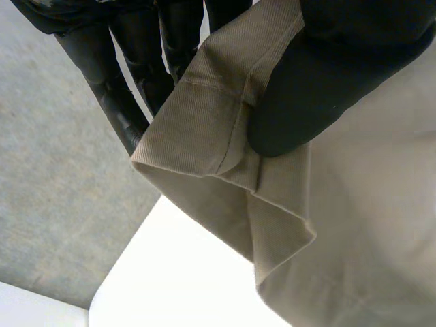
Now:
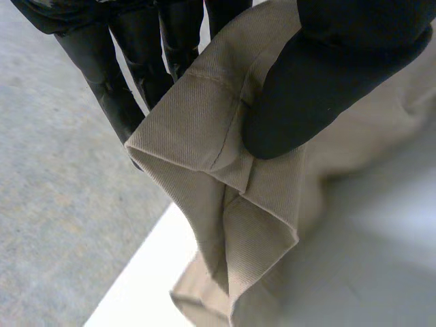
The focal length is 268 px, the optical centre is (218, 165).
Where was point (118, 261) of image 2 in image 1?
[134, 222]
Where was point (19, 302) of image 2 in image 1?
[56, 256]
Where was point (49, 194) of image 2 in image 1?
[72, 168]
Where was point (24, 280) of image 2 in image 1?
[58, 239]
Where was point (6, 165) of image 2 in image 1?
[32, 145]
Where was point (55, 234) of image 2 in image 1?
[80, 202]
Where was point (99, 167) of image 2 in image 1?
[113, 144]
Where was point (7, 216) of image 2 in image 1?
[38, 189]
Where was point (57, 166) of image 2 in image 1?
[77, 144]
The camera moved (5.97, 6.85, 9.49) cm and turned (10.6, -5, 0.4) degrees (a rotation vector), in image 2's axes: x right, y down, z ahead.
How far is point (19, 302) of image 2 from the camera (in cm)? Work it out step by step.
In image 1: (56, 256)
Lens distortion: small
Corrected for the turn = (56, 256) rotated by (-10.6, 5, -0.4) degrees = (75, 311)
Shift in x = 75 - 19 = 56 px
Pixels from centre = 75 - 218 = -143 px
Depth = (focal length · move right - pixels from centre · move ahead) / shift = (268 · 5.97 - (-143) · 9.49) / 56 = (1599.96 - (-1357.07)) / 56 = 2957.03 / 56 = 52.8 cm
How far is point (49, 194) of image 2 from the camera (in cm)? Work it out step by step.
In image 1: (72, 168)
Lens distortion: small
Corrected for the turn = (72, 168) rotated by (-10.6, 5, -0.4) degrees = (99, 218)
Shift in x = 99 - 49 = 50 px
Pixels from centre = 99 - 218 = -119 px
Depth = (focal length · move right - pixels from centre · move ahead) / shift = (268 · 5.97 - (-119) · 9.49) / 50 = (1599.96 - (-1129.31)) / 50 = 2729.27 / 50 = 54.6 cm
